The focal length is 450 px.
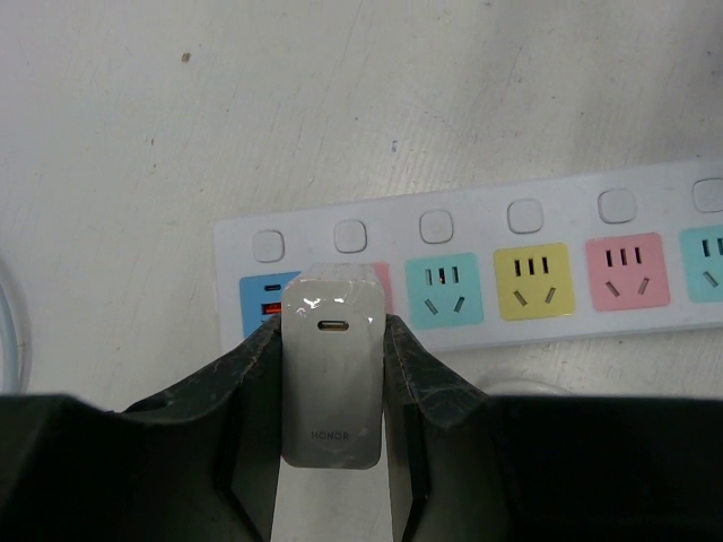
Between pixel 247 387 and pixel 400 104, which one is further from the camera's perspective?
pixel 400 104

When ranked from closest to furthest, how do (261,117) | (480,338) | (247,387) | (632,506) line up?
(632,506), (247,387), (480,338), (261,117)

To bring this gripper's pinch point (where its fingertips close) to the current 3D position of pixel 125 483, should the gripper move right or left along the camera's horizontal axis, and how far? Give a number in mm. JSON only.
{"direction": "left", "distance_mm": 19}

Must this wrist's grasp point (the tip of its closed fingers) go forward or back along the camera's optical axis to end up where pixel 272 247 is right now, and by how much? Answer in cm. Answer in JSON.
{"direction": "forward", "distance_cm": 7.5}

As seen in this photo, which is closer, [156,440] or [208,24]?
[156,440]

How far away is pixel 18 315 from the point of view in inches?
10.76

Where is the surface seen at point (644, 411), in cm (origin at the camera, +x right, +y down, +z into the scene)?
(2.2, 1.1, 3.4)

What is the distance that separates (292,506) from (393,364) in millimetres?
182

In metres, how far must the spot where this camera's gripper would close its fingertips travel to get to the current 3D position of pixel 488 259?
0.096

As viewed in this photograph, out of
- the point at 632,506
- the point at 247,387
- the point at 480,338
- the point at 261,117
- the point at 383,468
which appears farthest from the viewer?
the point at 261,117

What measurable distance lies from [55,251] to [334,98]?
7.70 inches

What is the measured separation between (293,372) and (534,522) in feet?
0.304

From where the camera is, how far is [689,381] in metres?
0.223

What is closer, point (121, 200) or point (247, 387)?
point (247, 387)

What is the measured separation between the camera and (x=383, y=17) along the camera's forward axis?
0.256 meters

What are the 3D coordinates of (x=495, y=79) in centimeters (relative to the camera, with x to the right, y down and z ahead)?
(7.9, -10.9, 24.6)

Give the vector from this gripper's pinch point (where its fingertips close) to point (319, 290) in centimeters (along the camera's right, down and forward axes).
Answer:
(-0.4, -1.2, -2.8)

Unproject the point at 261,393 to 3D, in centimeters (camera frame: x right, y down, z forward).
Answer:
(-2.0, 2.6, 9.8)

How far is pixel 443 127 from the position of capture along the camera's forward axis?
24.8 cm

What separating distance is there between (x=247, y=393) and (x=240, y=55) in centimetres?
24.2

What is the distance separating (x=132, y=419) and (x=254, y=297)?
0.185 metres

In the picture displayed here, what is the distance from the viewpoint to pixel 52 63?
0.282 metres

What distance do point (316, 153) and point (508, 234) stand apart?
0.117 meters

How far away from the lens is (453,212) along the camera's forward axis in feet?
0.703

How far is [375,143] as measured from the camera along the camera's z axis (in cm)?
25.2

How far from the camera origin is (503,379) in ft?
0.771

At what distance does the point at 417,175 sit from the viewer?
0.813 ft
